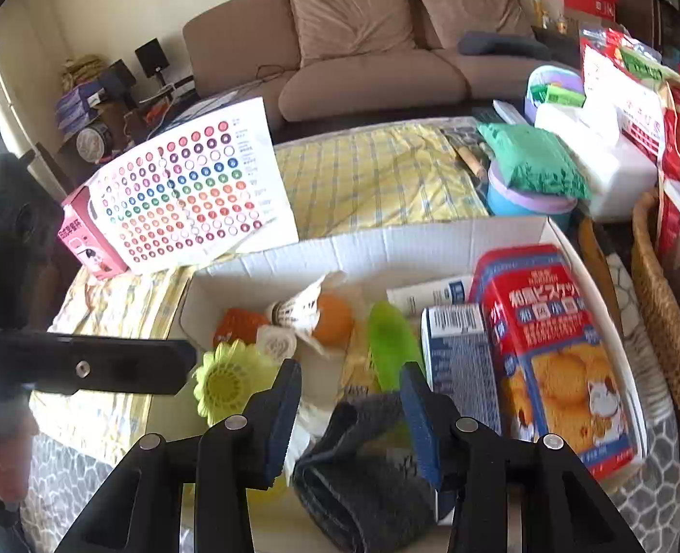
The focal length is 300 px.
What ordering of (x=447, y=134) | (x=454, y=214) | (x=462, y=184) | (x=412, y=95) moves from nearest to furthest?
(x=454, y=214) → (x=462, y=184) → (x=447, y=134) → (x=412, y=95)

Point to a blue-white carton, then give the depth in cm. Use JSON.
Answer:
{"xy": [460, 365], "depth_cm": 15.6}

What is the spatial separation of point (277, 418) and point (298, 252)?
0.543ft

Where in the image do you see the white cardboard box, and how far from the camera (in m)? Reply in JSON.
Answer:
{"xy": [433, 244], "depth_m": 0.222}

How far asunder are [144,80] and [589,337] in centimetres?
216.5

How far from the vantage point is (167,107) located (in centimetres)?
109.5

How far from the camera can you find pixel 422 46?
41.23 inches

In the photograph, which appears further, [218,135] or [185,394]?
[218,135]

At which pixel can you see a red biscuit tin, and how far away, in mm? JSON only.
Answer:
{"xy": [554, 350], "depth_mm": 128}

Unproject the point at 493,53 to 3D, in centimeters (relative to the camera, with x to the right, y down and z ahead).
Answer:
(57.8, -86.6, 79.2)

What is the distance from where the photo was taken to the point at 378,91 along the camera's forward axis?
834mm

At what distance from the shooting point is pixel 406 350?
0.198 metres

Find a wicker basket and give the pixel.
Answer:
(671, 336)

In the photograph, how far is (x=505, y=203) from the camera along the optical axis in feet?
0.891

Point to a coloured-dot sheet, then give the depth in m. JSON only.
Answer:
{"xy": [187, 195], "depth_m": 0.285}

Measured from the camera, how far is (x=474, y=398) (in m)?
0.143

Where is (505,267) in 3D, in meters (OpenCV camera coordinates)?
(0.106, -0.007, 0.171)

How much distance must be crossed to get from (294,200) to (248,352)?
25.8 cm

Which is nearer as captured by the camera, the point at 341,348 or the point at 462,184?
the point at 341,348

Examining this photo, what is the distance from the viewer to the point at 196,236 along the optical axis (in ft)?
1.057

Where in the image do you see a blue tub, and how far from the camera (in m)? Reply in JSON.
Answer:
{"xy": [525, 200], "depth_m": 0.248}

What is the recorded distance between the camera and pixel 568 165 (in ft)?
0.721

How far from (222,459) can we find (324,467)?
0.325 ft
